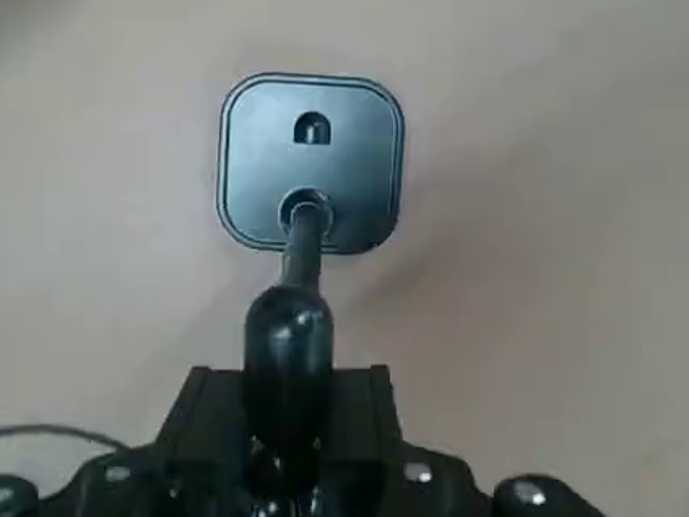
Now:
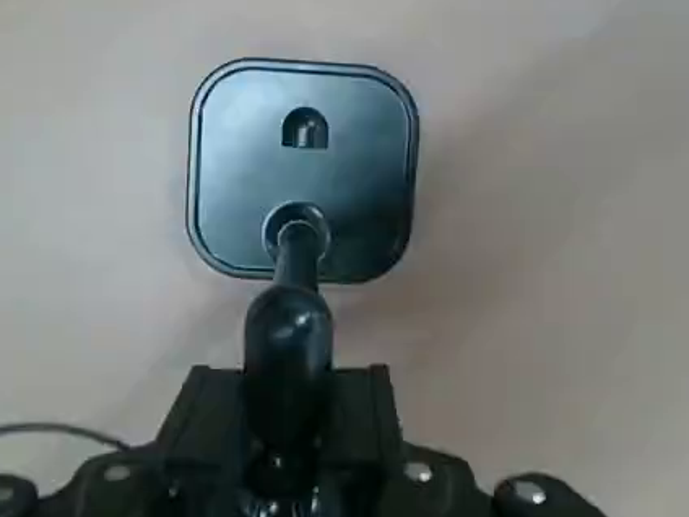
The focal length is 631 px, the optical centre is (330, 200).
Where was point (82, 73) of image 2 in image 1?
[134, 85]
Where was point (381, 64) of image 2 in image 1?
[373, 77]
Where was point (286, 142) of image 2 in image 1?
[297, 139]
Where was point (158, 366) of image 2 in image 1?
[192, 323]
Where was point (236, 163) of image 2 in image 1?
[257, 156]
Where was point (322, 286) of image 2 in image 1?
[325, 261]
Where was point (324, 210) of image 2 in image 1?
[327, 194]
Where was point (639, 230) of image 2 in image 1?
[589, 212]
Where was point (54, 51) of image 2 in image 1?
[112, 67]
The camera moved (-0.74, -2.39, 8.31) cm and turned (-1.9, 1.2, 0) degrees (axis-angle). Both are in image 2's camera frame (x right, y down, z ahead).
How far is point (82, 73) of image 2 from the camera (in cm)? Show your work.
Match in image 1: (134, 85)
Lens distortion: small
Without the rotation = (134, 85) rotated by (1.9, -1.2, 0) degrees = (118, 62)
Disparity in x = 118 - 82 = 36 px
Pixels from centre = 118 - 330 = -212 px
Depth = (focal length * move right - pixels from centre * move ahead) / disparity = (631 * (-0.74) - (-212) * 8.31) / 36 = (-466.94 - (-1761.72)) / 36 = 1294.78 / 36 = 36.0 cm
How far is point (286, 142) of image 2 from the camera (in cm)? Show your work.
Match in image 1: (297, 139)
Lens distortion: small
Without the rotation = (297, 139) rotated by (1.9, -1.2, 0) degrees = (284, 118)
Disparity in y = 118 - 142 = -24 px
Pixels from centre = 118 - 200 = -82 px
Depth = (focal length * move down - pixels from centre * move ahead) / disparity = (631 * (-2.39) - (-82) * 8.31) / (-24) = (-1508.09 - (-681.42)) / (-24) = -826.67 / (-24) = 34.4 cm
